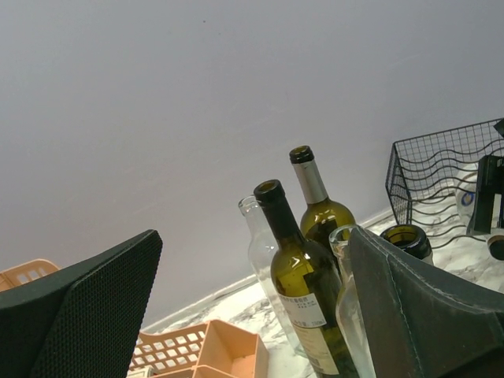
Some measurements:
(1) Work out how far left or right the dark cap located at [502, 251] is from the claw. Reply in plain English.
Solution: It comes to 0.320 metres to the right.
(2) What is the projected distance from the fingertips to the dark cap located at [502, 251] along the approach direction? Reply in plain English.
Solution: 0.148 metres forward.
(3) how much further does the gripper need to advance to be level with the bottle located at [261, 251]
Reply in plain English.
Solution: The bottle located at [261, 251]: 0.138 metres.
